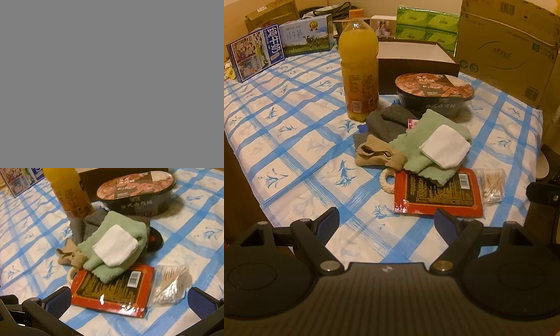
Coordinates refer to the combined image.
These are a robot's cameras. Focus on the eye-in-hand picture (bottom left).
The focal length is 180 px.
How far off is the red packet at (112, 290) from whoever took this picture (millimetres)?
Around 324 millimetres.
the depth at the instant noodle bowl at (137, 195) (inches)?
Around 16.3 inches.
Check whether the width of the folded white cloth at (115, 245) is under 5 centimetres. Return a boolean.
False
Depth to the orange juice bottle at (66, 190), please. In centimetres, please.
Around 44.5 centimetres.
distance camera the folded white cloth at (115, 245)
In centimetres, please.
Around 34.2 centimetres.
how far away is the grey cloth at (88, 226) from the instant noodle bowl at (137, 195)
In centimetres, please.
Around 16.0 centimetres.
